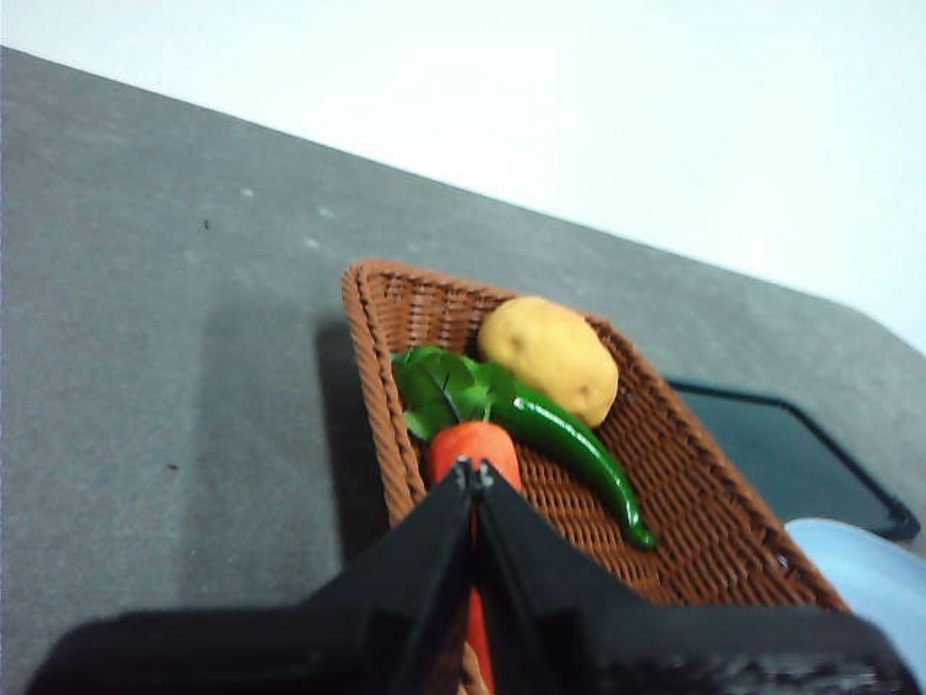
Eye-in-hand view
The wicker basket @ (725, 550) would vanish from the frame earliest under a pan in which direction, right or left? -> left
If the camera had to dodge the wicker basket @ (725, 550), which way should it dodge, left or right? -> left
